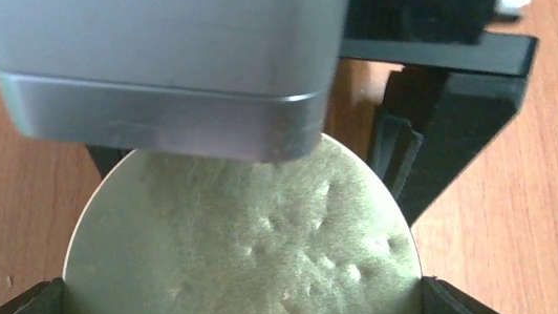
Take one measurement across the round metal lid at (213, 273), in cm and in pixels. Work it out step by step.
Real size ≈ 7.9 cm
Opposite edges: (64, 273), (420, 273)
Size in pixels = 420 − 64 = 356 px
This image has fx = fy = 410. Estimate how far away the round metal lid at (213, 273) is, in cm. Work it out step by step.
Distance from the camera = focal length × real size ÷ size in pixels = 410 × 7.9 ÷ 356 = 9.1 cm
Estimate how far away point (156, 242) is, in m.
0.09
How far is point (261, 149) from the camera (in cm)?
4.9
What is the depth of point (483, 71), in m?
0.09
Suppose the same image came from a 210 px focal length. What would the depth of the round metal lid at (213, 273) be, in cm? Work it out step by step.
Distance from the camera = focal length × real size ÷ size in pixels = 210 × 7.9 ÷ 356 = 4.7 cm
